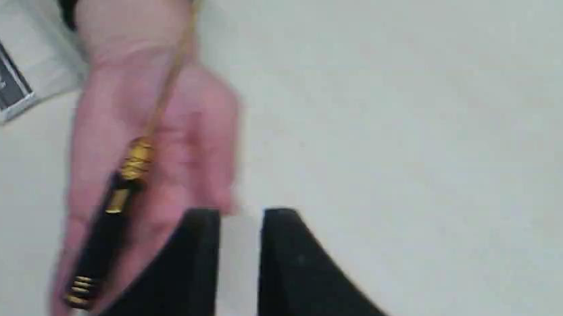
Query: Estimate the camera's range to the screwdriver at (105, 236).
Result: 20.9cm
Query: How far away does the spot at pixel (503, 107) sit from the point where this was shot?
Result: 43.9cm
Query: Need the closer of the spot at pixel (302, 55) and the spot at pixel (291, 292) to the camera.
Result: The spot at pixel (291, 292)
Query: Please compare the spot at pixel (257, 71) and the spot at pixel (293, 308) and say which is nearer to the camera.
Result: The spot at pixel (293, 308)
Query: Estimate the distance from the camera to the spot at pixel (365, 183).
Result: 41.6cm
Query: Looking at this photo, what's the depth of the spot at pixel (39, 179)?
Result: 42.1cm
